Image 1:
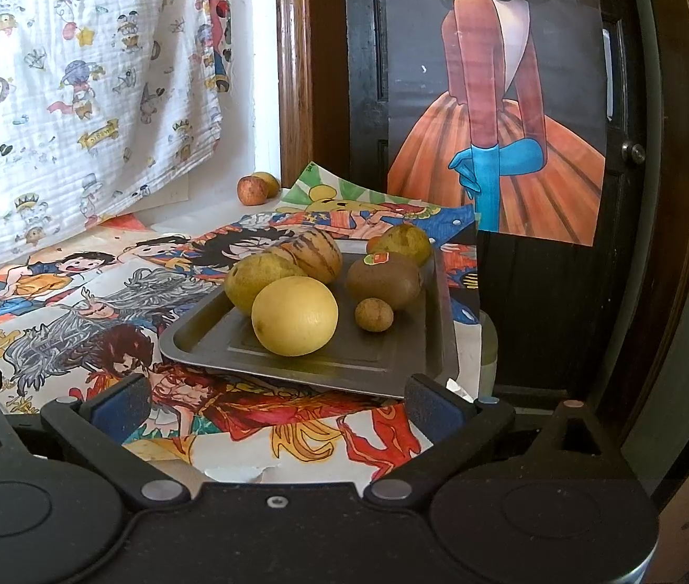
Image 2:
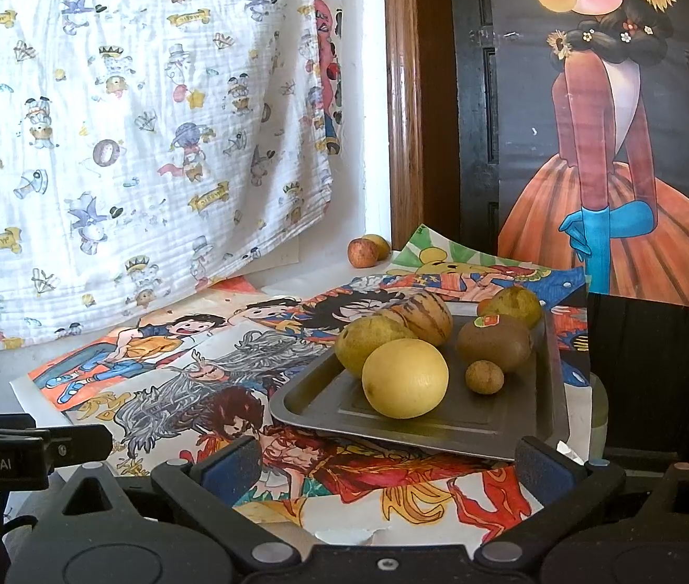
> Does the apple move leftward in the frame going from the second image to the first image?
yes
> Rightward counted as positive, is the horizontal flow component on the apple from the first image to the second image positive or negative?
positive
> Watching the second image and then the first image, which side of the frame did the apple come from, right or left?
right
